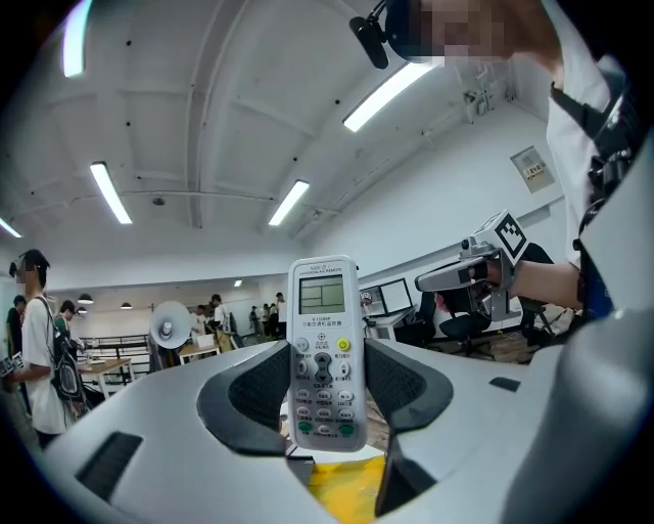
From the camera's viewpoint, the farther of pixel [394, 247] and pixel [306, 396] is pixel [394, 247].
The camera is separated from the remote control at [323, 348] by 0.09m.
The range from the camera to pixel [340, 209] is 3.38m.
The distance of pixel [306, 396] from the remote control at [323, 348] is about 0.04m.
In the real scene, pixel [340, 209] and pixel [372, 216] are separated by 0.84m, point to point.
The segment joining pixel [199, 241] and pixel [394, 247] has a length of 4.10m.
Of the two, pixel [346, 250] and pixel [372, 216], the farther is pixel [346, 250].
